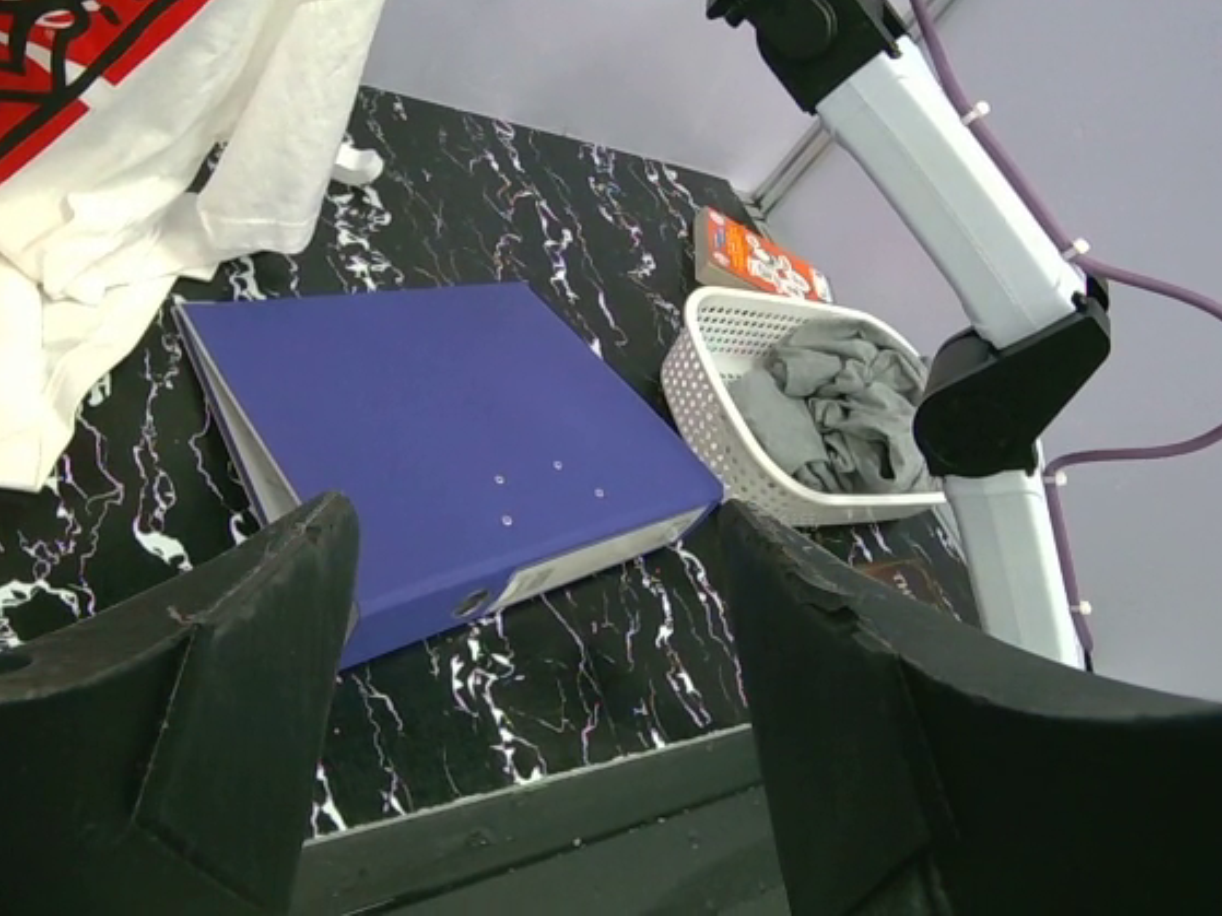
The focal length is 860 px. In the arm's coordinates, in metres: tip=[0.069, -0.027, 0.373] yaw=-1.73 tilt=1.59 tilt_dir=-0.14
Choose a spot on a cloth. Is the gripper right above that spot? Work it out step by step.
Cloth: pixel (73, 29)
Where the gripper would land: (173, 907)
Gap right in the image ≈ -0.186 m
Gap up in the image ≈ 0.347 m
Image right, in the arm's axes = (cos(yaw), sin(yaw)) = (cos(-1.73), sin(-1.73)) = (-0.159, -0.987)
Image up, in the arm's axes = (-sin(yaw), cos(yaw)) = (0.987, -0.159)
Move = gap right × image right + gap up × image up = -0.186 × (-0.159, -0.987) + 0.347 × (0.987, -0.159) = (0.372, 0.128) m
Goal = tip + move = (0.069, -0.027) + (0.372, 0.128) = (0.441, 0.101) m
Distance to move = √(0.372² + 0.128²) = 0.393 m
Lined up (within 0.02 m)? 0.393 ≥ 0.02, so no
